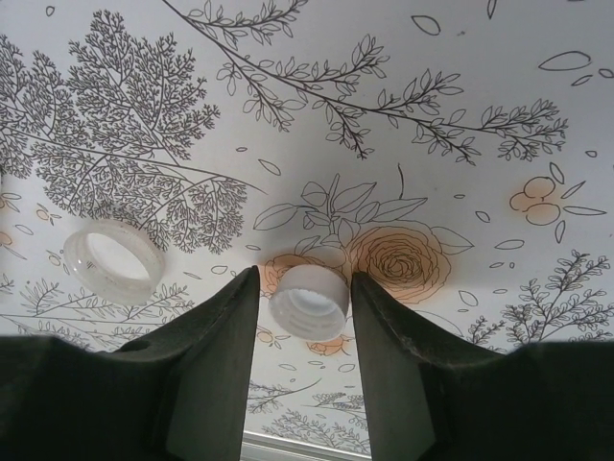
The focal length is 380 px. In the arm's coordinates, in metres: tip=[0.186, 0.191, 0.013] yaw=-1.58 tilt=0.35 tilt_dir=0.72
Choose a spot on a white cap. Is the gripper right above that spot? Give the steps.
White cap: pixel (309, 301)
Going straight down, the gripper lands at: (304, 277)
Error right in the image: about 0.004 m
Error up in the image: about -0.006 m
Image right, in the arm's axes = (cos(yaw), sin(yaw)) = (cos(-1.58), sin(-1.58)) = (-0.009, -1.000)
Image up, in the arm's axes = (-sin(yaw), cos(yaw)) = (1.000, -0.009)
Move = error right * image right + error up * image up = 0.004 * (-0.009, -1.000) + (-0.006) * (1.000, -0.009) = (-0.006, -0.004) m
Goal = tip + move = (0.186, 0.191) + (-0.006, -0.004) = (0.180, 0.187) m
Length of the move = sqrt((-0.006)^2 + (-0.004)^2) = 0.007 m
Lined up (within 0.02 m)? 0.007 < 0.02, so yes
